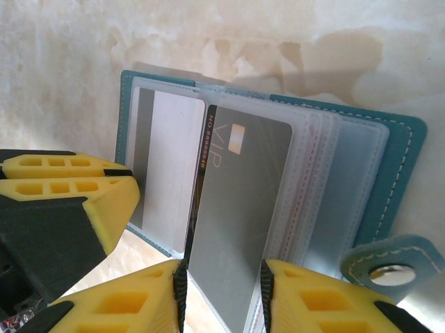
Operator: Along the viewing direction, how far away is the marbled bench at (70, 56) in cm? Round it.
Robot: Approximately 22 cm
Operator: Give the 3D distance separating the grey plastic VIP card at (240, 209) and point (172, 124). Give it in cm. Round it.
Robot: Approximately 6 cm
Operator: What's the camera's distance to point (278, 232) in cm? Round it.
Robot: Approximately 10 cm
Operator: What's the distance from my viewpoint to the grey plastic VIP card at (240, 209) in cm? Round it.
Robot: Approximately 11 cm
Operator: Which of the two, point (90, 248) or the open teal folding wallet at (403, 167), is further from the camera?
Robot: Point (90, 248)
